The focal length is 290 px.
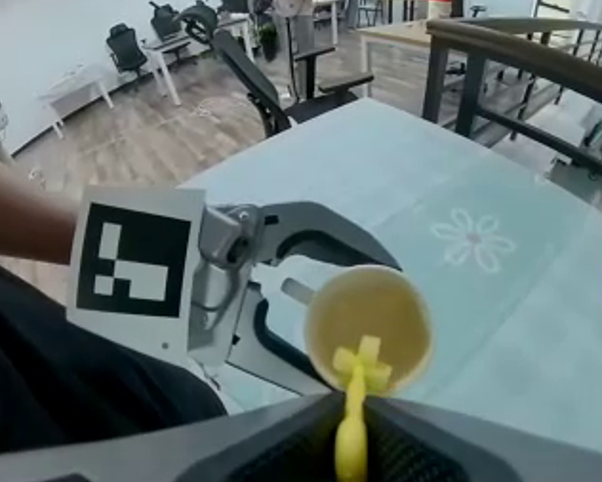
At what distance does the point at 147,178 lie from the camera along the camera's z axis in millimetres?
2439

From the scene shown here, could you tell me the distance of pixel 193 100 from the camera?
346.7cm

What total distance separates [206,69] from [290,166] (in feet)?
15.44

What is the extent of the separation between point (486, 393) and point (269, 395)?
29.9cm

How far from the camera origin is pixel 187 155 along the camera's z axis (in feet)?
8.37

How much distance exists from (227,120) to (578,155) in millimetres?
2923

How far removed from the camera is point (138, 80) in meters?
4.45

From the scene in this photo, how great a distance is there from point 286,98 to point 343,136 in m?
2.53

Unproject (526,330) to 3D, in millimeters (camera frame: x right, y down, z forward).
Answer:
(340, 137, 339)

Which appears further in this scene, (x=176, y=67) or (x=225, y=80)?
(x=176, y=67)

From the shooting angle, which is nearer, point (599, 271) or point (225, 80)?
point (599, 271)

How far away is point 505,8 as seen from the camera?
9.413 ft

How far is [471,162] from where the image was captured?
611mm

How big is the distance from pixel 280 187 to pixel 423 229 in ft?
1.07

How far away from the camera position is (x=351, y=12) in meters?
4.47

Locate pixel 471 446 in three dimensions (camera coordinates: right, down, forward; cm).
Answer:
(4.2, 5.3, 5.5)

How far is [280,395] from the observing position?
14.38 inches

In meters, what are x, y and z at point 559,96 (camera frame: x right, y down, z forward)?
(2.459, -1.516, 1.975)

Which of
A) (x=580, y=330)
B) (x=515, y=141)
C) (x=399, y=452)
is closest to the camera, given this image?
(x=399, y=452)

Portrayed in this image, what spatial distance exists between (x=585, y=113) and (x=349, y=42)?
3.63 m

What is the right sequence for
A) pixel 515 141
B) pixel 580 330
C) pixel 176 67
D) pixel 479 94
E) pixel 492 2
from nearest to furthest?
pixel 580 330
pixel 479 94
pixel 515 141
pixel 492 2
pixel 176 67

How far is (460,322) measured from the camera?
37.5 centimetres

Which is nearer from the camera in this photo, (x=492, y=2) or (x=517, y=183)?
(x=517, y=183)
